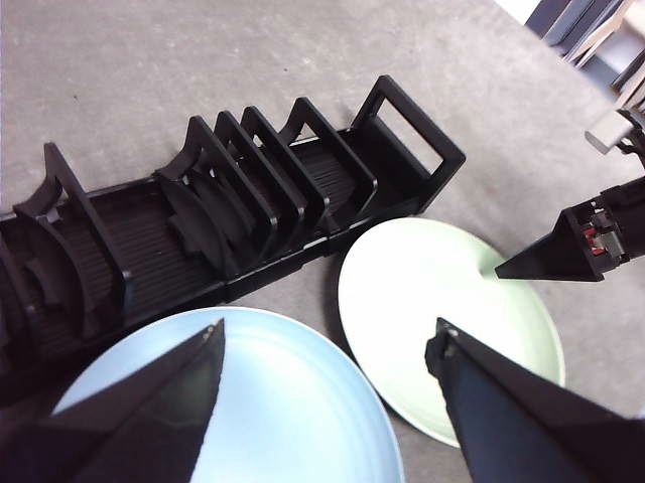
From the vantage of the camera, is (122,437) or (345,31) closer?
(122,437)

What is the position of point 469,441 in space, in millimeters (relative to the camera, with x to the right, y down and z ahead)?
(33, 47, 109)

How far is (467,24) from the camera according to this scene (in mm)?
803

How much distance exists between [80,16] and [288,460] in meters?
0.48

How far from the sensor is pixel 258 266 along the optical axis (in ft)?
1.12

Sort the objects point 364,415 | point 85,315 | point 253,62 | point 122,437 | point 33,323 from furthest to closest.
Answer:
point 253,62 > point 364,415 > point 85,315 > point 33,323 > point 122,437

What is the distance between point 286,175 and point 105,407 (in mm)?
271

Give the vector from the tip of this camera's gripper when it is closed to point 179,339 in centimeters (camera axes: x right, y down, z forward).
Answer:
(-9.8, 3.7, 16.5)

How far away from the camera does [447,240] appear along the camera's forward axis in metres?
0.45

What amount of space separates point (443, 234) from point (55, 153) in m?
0.33

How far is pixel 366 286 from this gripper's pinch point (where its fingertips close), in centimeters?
25.8

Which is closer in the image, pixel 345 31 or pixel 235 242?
pixel 235 242

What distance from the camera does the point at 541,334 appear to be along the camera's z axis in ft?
1.35

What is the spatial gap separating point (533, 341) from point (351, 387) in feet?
0.62

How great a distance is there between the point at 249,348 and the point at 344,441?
0.291 feet

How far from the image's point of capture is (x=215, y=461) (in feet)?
0.91

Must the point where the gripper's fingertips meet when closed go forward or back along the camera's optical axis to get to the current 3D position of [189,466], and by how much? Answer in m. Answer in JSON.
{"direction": "back", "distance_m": 0.026}

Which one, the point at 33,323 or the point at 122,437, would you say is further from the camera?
the point at 33,323

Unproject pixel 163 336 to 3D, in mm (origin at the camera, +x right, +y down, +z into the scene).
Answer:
(-106, 60, 291)

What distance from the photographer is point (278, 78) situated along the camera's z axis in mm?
528

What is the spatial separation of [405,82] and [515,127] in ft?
0.55

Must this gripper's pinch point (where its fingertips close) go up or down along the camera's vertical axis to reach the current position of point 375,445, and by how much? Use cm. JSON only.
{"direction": "down", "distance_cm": 10.5}

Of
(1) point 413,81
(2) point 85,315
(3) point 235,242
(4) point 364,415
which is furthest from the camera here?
(1) point 413,81

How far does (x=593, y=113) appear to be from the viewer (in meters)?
0.76

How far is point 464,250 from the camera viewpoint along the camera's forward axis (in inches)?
17.73

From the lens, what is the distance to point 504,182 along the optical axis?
0.55m

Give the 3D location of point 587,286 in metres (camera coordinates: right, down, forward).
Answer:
(0.272, 0.047, 0.487)
